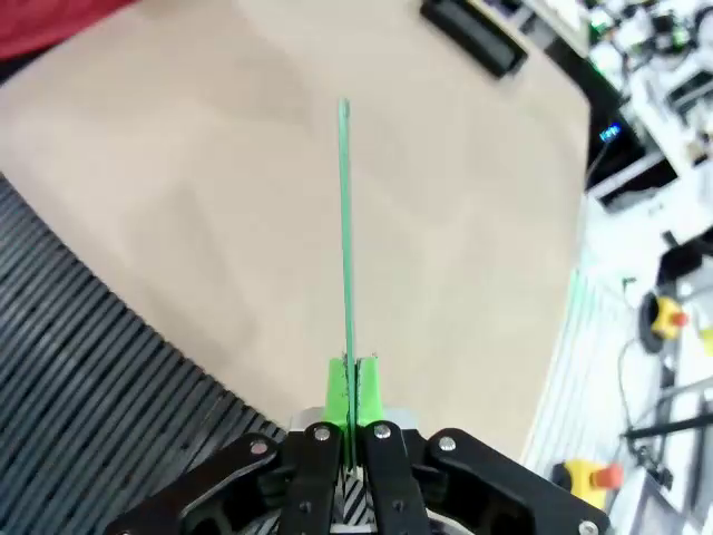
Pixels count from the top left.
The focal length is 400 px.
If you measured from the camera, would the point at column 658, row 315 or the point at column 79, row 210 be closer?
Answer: The closer one is the point at column 79, row 210.
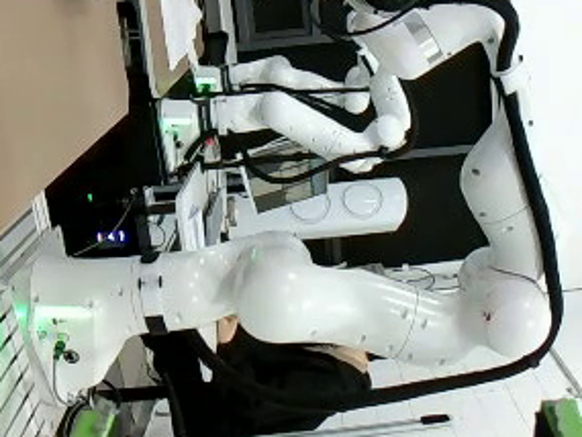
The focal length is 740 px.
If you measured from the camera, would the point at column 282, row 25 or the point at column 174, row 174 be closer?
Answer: The closer one is the point at column 174, row 174.
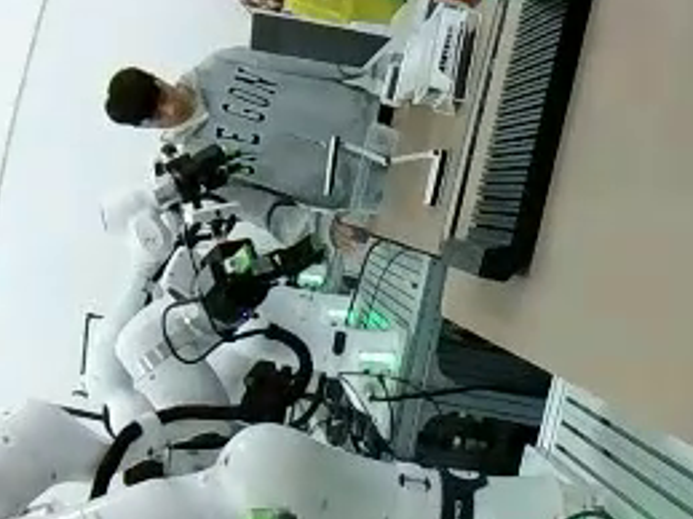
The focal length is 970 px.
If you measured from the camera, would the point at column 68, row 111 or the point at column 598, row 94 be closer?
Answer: The closer one is the point at column 598, row 94.
